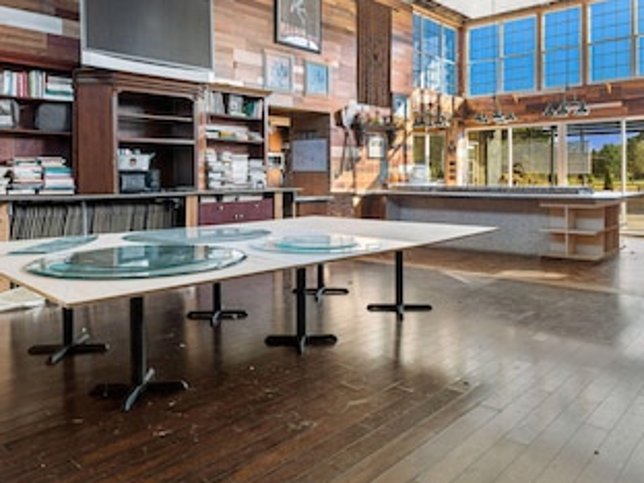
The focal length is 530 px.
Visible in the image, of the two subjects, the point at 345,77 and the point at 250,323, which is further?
the point at 345,77

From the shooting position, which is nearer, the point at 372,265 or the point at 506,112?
the point at 372,265

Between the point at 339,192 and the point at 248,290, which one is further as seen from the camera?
the point at 339,192

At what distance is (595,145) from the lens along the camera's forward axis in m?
10.0

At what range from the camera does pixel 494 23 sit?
36.3 ft

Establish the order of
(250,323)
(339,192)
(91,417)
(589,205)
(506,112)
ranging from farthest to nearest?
(506,112)
(339,192)
(589,205)
(250,323)
(91,417)

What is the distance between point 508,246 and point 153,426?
5824 millimetres

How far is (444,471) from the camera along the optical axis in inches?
79.3

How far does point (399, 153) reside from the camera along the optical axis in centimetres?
1013

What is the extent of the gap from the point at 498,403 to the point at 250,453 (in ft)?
3.80

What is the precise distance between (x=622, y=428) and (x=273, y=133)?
7420mm

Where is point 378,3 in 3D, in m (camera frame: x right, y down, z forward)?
(1.06, -4.38, 9.21)

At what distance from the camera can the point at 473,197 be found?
763 centimetres

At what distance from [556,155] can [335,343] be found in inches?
349

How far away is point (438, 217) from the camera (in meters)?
8.08

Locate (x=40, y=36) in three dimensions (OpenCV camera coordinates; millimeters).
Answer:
(-2795, -2074, 5237)

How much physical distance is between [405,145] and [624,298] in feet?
20.7

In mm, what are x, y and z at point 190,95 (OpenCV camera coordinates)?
(-1458, -1666, 5912)

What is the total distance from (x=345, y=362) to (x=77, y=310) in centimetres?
235

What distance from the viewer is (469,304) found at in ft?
14.5

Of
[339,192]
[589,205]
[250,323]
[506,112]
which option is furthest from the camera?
[506,112]

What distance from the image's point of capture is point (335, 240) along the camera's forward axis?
312cm

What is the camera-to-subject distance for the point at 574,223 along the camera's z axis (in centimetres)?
661
